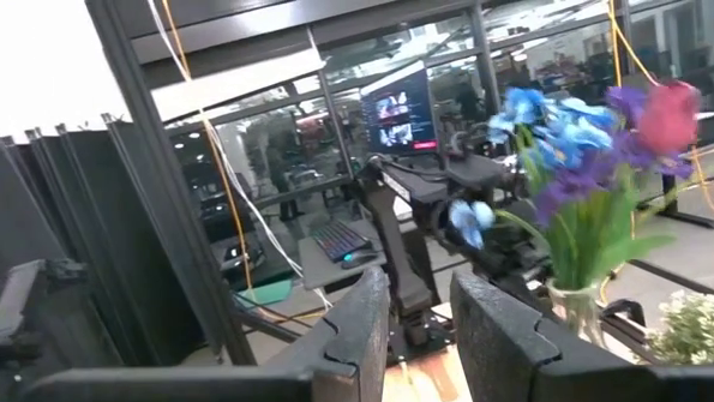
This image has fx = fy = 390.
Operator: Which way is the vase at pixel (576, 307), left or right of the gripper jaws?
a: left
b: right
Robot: b
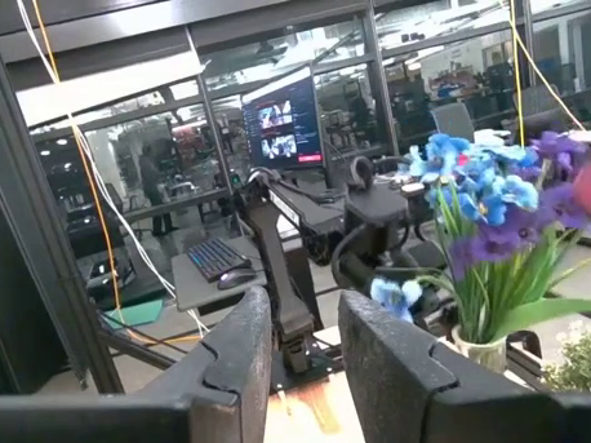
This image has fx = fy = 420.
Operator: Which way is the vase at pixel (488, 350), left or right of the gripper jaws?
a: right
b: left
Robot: a
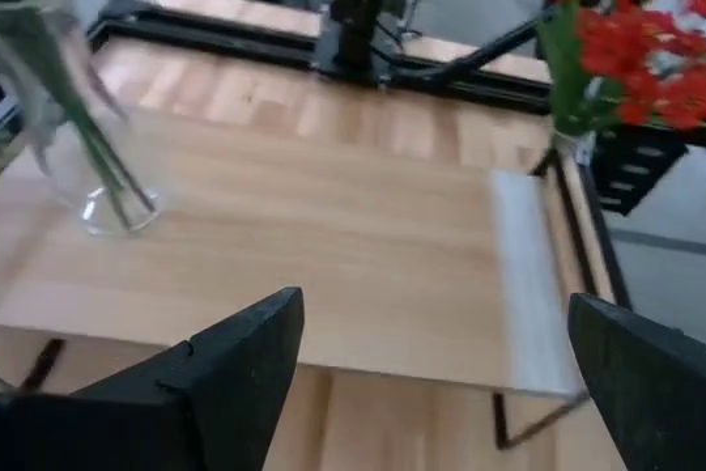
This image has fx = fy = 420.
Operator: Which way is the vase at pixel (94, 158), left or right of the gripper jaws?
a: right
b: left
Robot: b
